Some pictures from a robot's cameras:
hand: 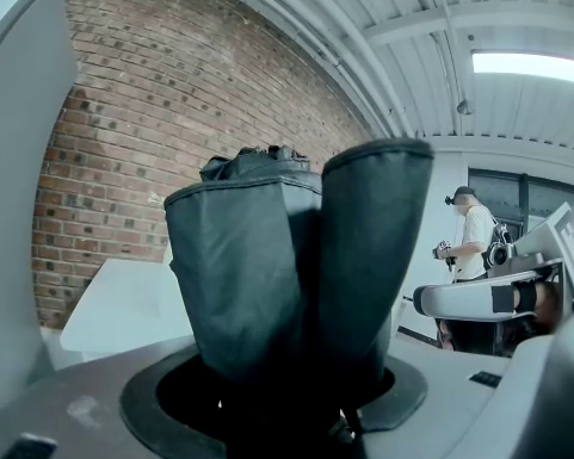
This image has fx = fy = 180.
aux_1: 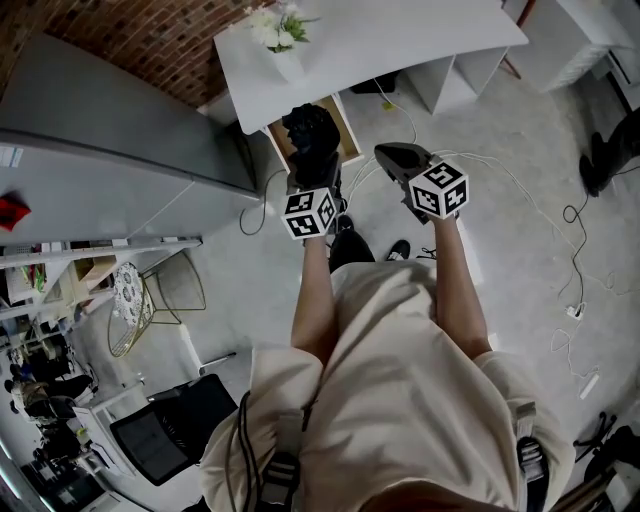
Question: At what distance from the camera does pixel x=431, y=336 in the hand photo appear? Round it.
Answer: About 194 cm

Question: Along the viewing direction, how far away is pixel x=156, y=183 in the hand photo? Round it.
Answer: About 69 cm

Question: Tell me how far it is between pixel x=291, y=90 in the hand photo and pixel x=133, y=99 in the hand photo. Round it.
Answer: About 101 cm

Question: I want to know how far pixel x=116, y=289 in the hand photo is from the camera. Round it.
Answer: About 39 cm

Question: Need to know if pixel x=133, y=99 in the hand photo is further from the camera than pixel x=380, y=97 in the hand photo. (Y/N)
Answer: N

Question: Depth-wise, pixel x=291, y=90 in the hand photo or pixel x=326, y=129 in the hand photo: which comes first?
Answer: Pixel x=291, y=90 in the hand photo

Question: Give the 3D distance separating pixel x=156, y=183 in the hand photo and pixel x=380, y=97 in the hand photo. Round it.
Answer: About 206 cm

